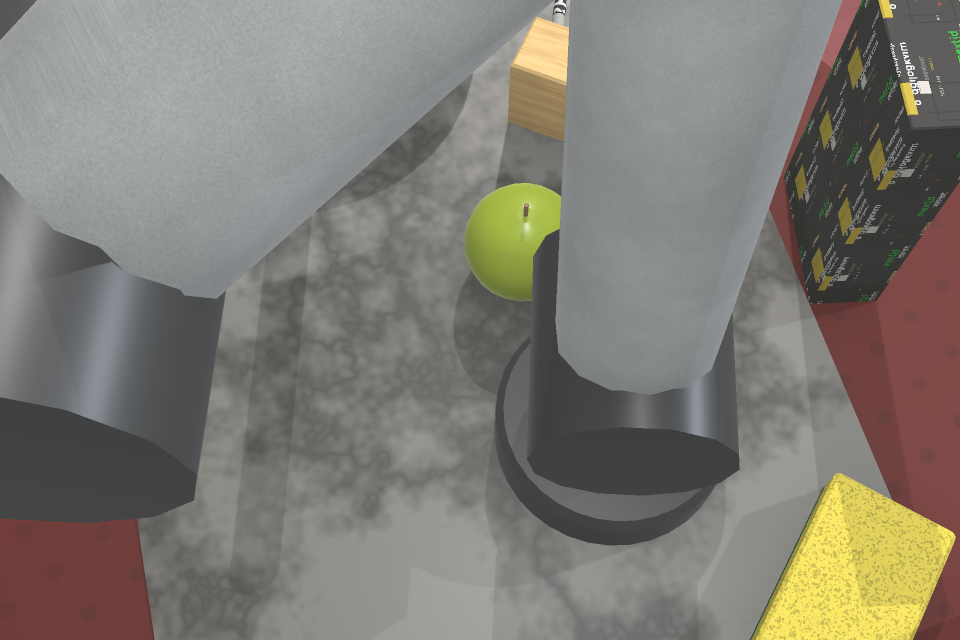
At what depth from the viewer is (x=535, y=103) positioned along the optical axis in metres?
0.70

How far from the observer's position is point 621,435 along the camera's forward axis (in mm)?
494

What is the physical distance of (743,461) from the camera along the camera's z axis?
0.64 metres

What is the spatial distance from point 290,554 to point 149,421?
1.263 feet

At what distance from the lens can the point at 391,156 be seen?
71.4 centimetres

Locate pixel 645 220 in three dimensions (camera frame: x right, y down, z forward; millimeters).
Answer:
(51, -30, 367)

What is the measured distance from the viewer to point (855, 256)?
626 millimetres

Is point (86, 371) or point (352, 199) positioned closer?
point (86, 371)

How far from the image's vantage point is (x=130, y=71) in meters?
0.23

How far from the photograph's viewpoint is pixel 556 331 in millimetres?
523

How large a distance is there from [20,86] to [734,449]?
348 mm

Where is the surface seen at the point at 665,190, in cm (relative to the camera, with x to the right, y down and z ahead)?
(5.4, -3.8, 35.0)

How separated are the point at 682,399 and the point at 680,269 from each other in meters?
0.11

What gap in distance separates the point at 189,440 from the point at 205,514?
38.0cm

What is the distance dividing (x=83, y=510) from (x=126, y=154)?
10.2 cm

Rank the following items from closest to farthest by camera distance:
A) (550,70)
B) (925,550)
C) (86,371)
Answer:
(86,371) < (925,550) < (550,70)

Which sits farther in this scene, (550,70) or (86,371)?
(550,70)

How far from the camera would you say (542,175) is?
2.326 ft

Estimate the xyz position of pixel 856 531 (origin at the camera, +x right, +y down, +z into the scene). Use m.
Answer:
(0.186, 0.105, 0.594)

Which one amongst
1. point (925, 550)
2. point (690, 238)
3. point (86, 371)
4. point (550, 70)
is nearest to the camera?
point (86, 371)

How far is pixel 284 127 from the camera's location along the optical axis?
0.23m

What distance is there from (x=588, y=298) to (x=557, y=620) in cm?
22.6

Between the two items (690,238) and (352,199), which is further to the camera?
(352,199)
